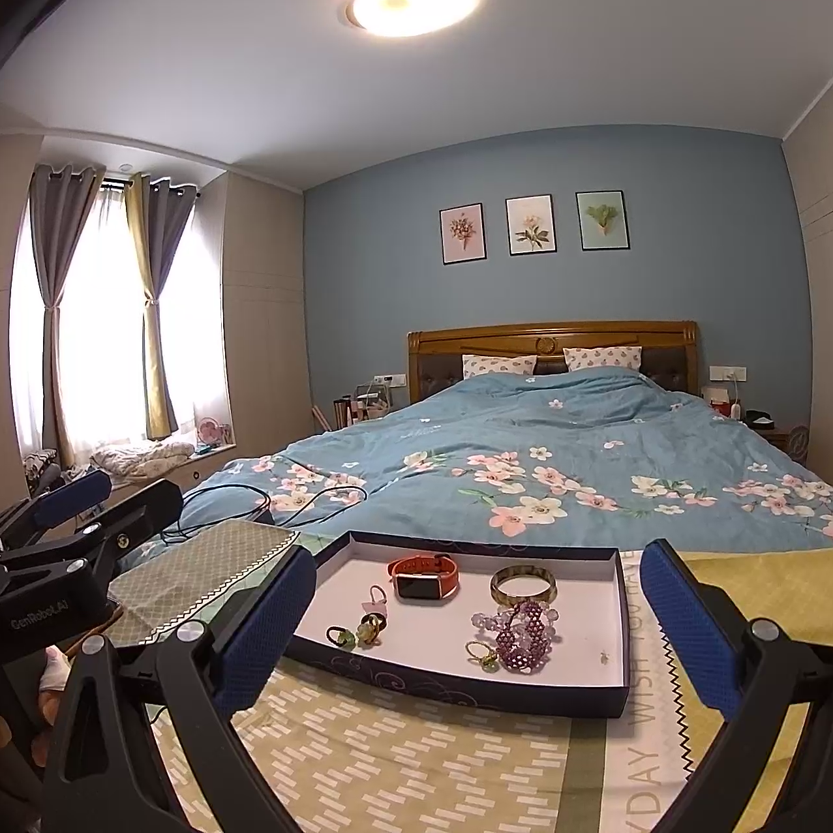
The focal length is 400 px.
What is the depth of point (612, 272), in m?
2.157
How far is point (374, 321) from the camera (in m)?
2.700
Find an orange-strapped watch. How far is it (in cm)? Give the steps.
Position in the image: (421, 578)
Endpoints: (390, 576), (458, 576)
Size in the image = 458 - 390 = 68 px
True size ≈ 6.4 cm
Depth = focal length * true size / size in the image = 400 * 6.4 / 68 = 37.6 cm
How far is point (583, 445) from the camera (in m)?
1.153
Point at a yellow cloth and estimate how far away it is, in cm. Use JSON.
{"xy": [790, 581], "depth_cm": 28.6}
